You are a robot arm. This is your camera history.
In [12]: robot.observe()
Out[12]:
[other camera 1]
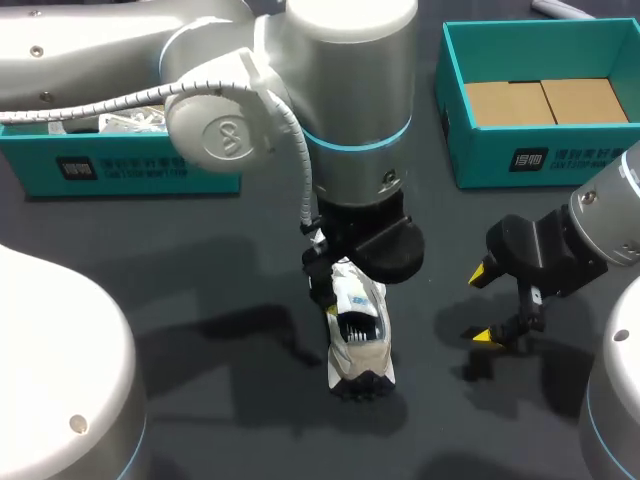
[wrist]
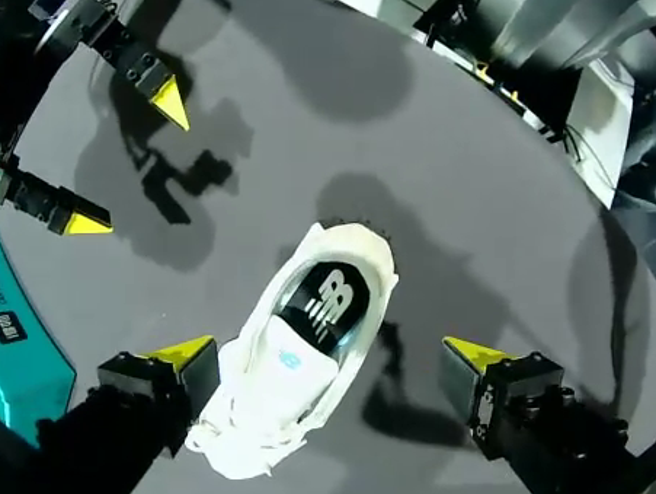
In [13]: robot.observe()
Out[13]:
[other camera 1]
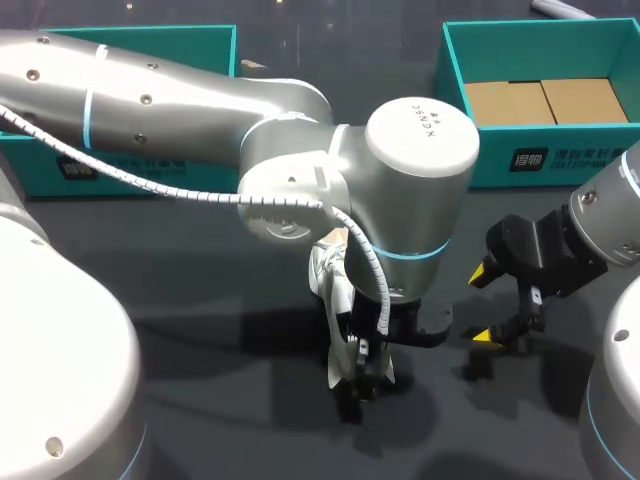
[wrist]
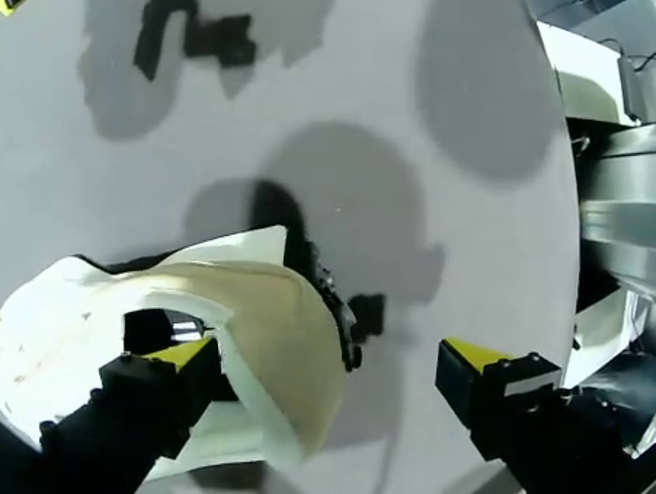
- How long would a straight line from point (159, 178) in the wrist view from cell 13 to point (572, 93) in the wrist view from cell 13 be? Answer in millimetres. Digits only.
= 690
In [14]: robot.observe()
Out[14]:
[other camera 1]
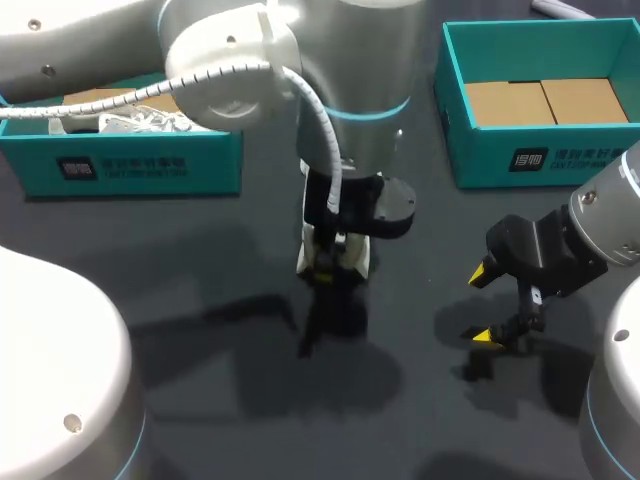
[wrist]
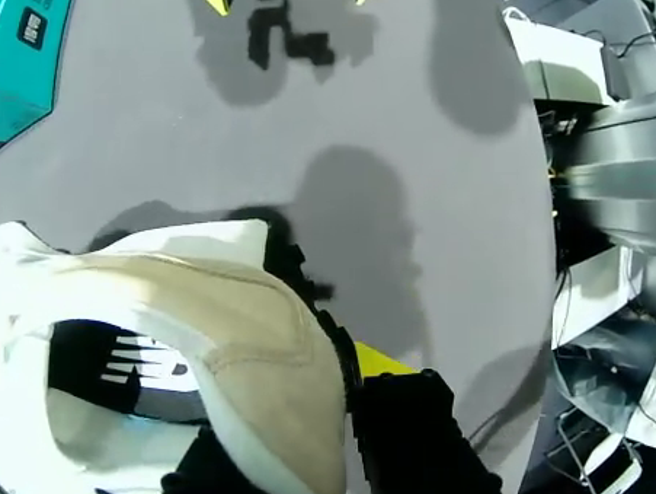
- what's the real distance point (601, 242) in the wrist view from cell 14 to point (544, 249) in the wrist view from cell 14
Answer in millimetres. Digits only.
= 531
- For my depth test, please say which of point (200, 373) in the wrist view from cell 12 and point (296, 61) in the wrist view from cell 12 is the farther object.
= point (296, 61) in the wrist view from cell 12
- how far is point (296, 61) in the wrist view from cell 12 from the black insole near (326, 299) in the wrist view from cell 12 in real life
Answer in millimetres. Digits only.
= 255
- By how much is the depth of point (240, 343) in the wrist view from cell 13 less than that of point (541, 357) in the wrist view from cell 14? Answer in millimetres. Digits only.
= 272
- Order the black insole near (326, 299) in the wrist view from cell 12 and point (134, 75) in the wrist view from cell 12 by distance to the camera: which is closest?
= point (134, 75) in the wrist view from cell 12
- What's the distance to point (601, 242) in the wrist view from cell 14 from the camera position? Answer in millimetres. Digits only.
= 588
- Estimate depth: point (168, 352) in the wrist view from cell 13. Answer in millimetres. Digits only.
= 89
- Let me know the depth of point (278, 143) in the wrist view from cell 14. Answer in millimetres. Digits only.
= 286
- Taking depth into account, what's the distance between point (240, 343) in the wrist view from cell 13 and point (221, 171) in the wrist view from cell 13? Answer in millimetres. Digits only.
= 125
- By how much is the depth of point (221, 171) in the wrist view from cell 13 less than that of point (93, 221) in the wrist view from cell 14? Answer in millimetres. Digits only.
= 109
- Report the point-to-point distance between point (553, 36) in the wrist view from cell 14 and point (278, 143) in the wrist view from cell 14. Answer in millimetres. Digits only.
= 781
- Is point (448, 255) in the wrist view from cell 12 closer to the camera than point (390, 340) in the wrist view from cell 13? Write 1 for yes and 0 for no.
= 0
